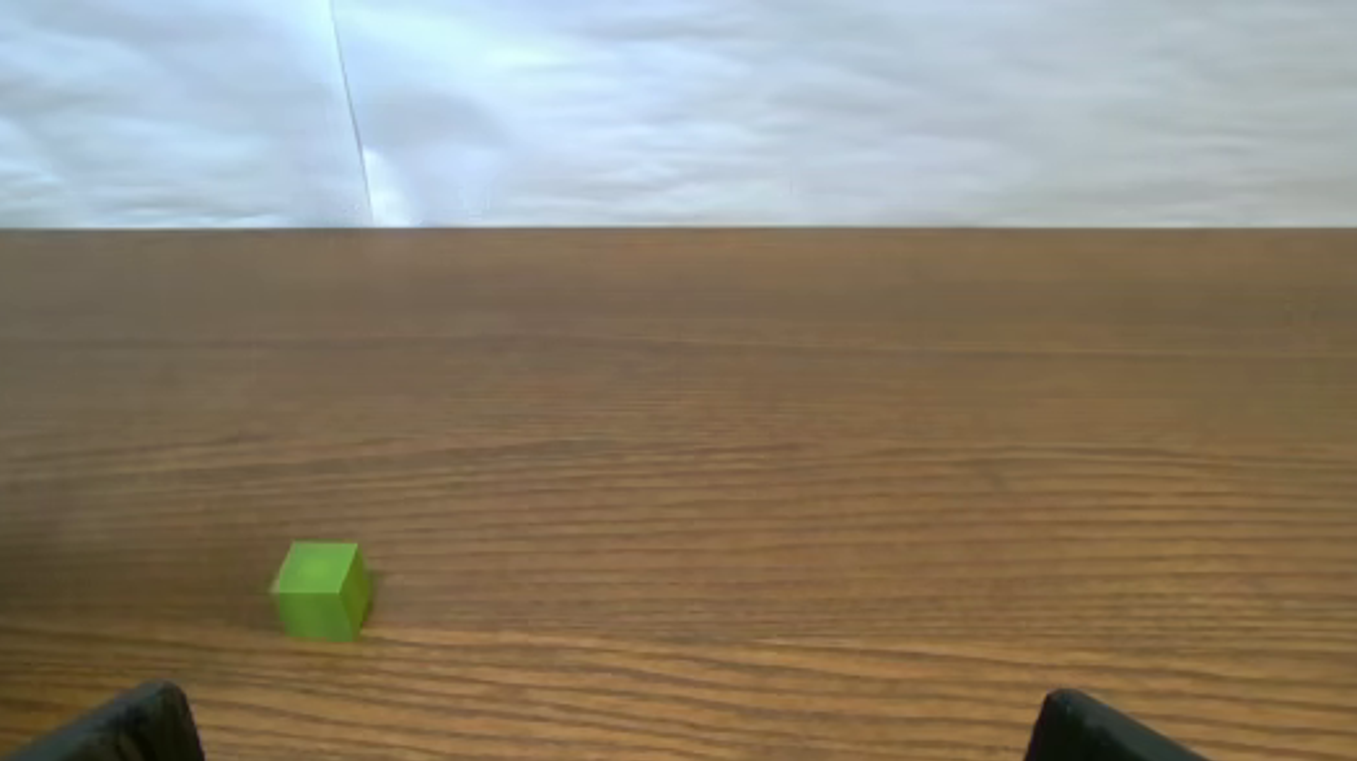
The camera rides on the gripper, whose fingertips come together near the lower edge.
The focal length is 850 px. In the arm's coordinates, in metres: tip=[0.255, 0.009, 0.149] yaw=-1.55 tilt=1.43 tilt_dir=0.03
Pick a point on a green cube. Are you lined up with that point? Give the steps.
Green cube: pixel (322, 594)
Spot straight below the gripper: below the picture
Error right in the picture: about -0.115 m
Error up in the picture: about 0.162 m
Picture right, in the arm's axes = (cos(yaw), sin(yaw)) = (cos(-1.55), sin(-1.55)) = (0.021, -1.000)
Picture up, in the arm's axes = (-sin(yaw), cos(yaw)) = (1.000, 0.021)
Move = error right * picture right + error up * picture up = -0.115 * (0.021, -1.000) + 0.162 * (1.000, 0.021) = (0.160, 0.118) m
Goal = tip + move = (0.255, 0.009) + (0.160, 0.118) = (0.415, 0.127) m
Length of the move = sqrt(0.160^2 + 0.118^2) = 0.199 m
Lined up (within 0.02 m)? 0.199 >= 0.02, so no
